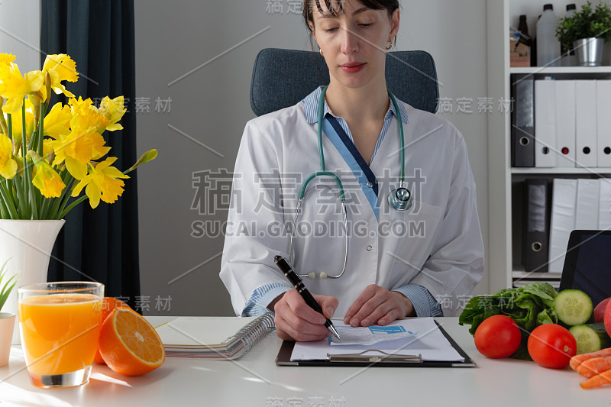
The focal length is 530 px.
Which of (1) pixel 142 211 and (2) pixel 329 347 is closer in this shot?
(2) pixel 329 347

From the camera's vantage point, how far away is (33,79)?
0.72m

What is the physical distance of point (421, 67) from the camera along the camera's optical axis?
1542 mm

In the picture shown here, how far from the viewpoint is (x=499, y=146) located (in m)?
2.08

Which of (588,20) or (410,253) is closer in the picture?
(410,253)

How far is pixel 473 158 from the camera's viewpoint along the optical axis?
88.3 inches

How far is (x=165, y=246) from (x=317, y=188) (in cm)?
111

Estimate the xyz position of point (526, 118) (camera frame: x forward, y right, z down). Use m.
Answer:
(1.99, 0.84, -0.32)

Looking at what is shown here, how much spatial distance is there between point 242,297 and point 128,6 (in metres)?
1.31

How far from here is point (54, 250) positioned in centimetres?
153

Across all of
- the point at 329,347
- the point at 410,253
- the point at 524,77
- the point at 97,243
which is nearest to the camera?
the point at 329,347

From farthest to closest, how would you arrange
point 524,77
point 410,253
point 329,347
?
point 524,77 → point 410,253 → point 329,347

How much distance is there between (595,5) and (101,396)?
2.37m

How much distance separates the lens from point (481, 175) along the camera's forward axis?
2.23 m

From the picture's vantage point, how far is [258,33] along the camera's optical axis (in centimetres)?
224

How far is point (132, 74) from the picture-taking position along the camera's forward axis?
1940 millimetres

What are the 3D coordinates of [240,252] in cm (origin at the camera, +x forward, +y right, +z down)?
(121, -15, 11)

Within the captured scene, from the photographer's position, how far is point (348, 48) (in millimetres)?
1248

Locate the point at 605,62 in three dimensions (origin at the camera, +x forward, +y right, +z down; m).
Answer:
(2.11, 1.20, -0.56)

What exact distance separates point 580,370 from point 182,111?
1.90 meters

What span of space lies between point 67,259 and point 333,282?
2.63 feet

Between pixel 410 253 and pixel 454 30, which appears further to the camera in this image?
pixel 454 30

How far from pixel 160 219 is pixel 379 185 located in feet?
3.94
